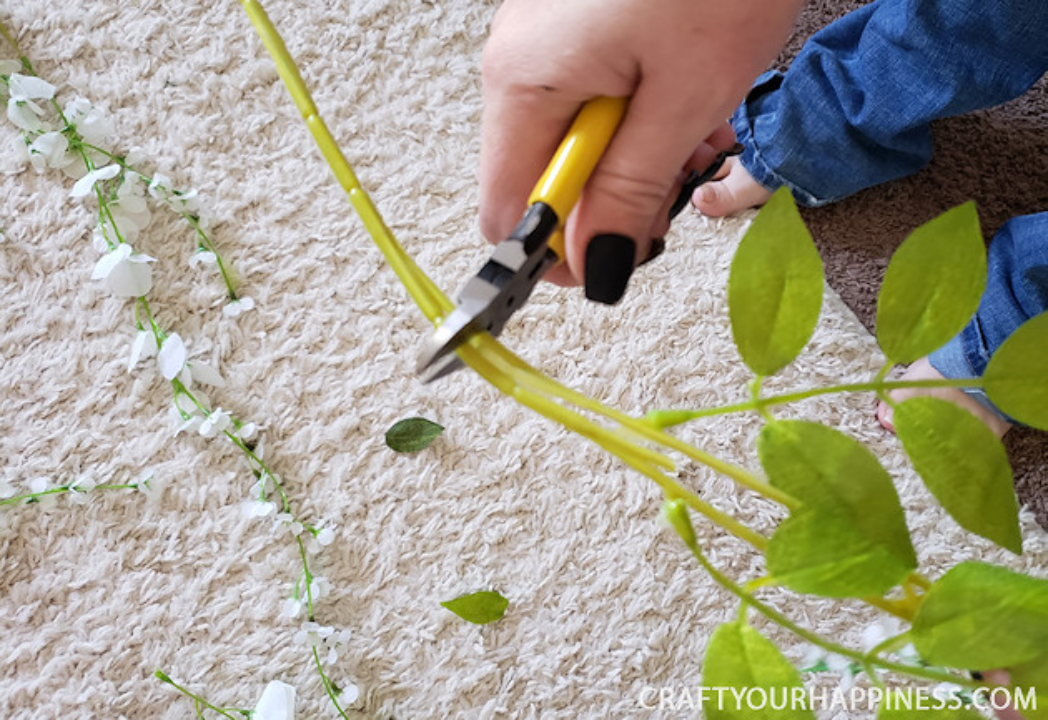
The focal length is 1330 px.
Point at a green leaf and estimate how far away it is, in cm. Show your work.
Position in the image: (774, 286)
Edges: (767, 374), (784, 188)
Size in pixels = √((784 − 767)² + (374 − 188)²) = 187 px
Real size ≈ 5.1 cm
Distance = focal length × real size ÷ size in pixels = 1330 × 5.1 ÷ 187 = 36.3 cm
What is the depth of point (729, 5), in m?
0.45
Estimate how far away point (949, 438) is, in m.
0.36
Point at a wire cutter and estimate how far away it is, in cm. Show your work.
Position in the image: (538, 236)
Edges: (421, 373), (627, 100)
Size in pixels = √((627 − 421)² + (373 − 100)²) = 342 px
Real size ≈ 11.3 cm
Distance = focal length × real size ÷ size in pixels = 1330 × 11.3 ÷ 342 = 43.9 cm
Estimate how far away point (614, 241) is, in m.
0.47
